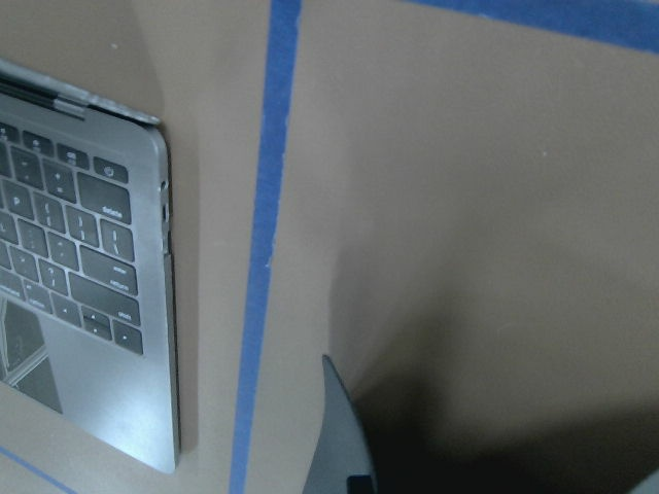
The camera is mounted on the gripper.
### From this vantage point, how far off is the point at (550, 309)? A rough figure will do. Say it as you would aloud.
Fifteen centimetres.

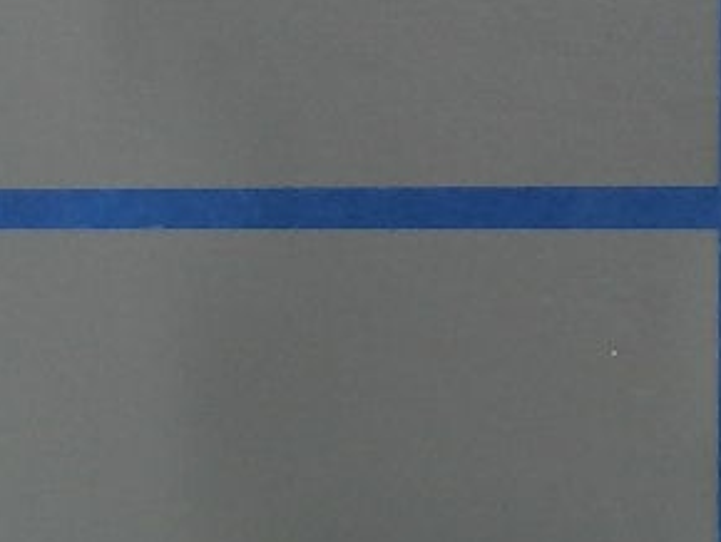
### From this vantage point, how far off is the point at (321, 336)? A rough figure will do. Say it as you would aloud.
Twenty-eight centimetres.

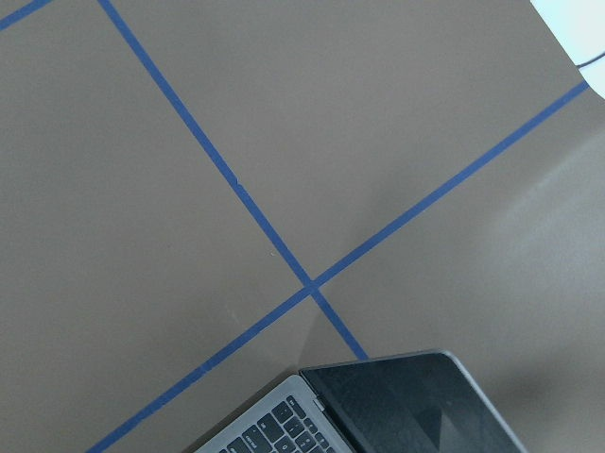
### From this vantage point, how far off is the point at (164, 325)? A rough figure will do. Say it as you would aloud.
Forty-four centimetres.

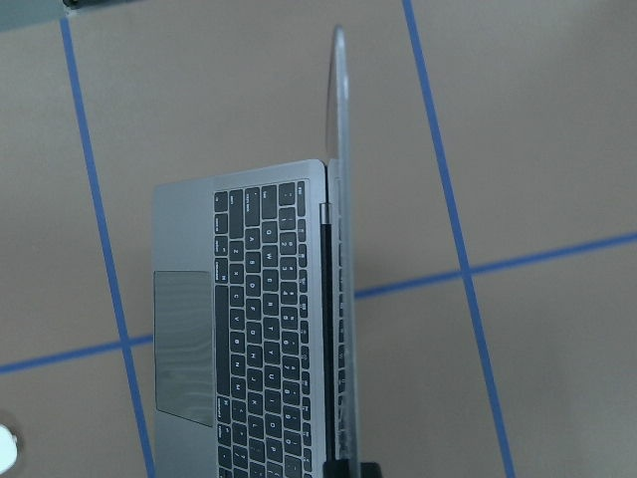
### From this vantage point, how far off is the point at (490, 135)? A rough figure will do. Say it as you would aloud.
Fifty-three centimetres.

